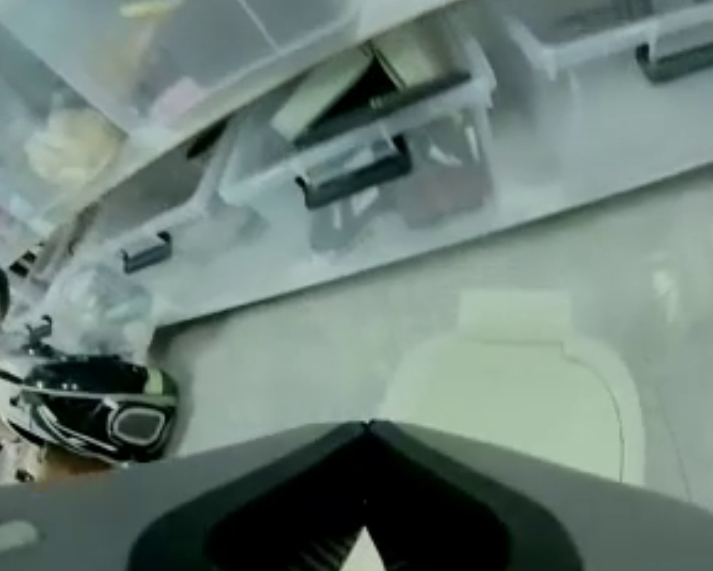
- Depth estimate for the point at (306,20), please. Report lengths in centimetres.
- 31.3 cm
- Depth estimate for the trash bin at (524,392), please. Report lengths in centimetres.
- 29.0 cm
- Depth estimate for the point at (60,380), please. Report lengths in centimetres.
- 83.0 cm
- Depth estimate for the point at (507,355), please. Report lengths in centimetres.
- 31.1 cm
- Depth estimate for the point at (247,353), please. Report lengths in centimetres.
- 103.8 cm
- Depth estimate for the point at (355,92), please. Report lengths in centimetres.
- 65.3 cm
